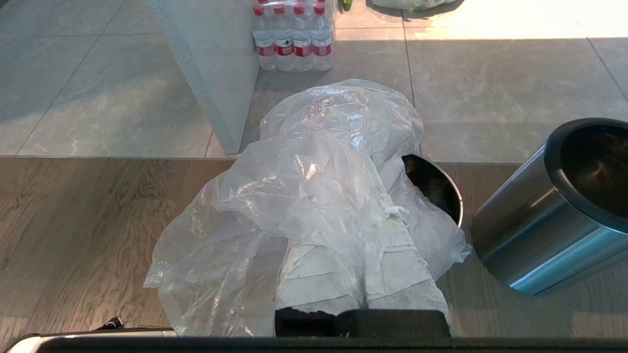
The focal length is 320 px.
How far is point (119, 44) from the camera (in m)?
1.255
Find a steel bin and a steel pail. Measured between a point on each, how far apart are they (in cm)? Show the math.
Steel bin: at (554, 216), depth: about 49.5 cm
Steel pail: at (436, 184), depth: about 52.3 cm
Gap in the image plane: about 18.3 cm
Depth gap = 52.3 - 49.5 = 2.8 cm
Total distance = sqrt(gap in the image plane^2 + depth gap^2) = sqrt(18.3^2 + 2.8^2) = 18.5 cm
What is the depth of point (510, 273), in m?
0.650
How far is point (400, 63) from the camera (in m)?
1.081
